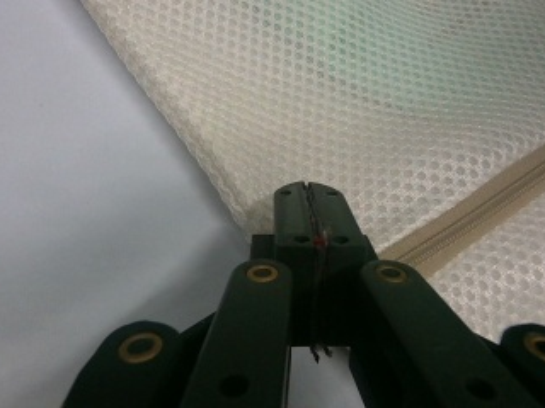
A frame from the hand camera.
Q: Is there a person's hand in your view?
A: No, there is no hand in view.
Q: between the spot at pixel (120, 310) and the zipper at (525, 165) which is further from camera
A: The zipper at (525, 165)
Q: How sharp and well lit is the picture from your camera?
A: Slightly soft and grainy, dimly lit
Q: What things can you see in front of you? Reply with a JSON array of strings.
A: ["dark gripper", "white mesh fabric item", "beige zipper", "plain pale surface"]
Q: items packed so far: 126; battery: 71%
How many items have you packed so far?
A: 126 items
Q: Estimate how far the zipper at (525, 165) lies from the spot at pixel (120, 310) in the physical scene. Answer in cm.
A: 13.1 centimeters
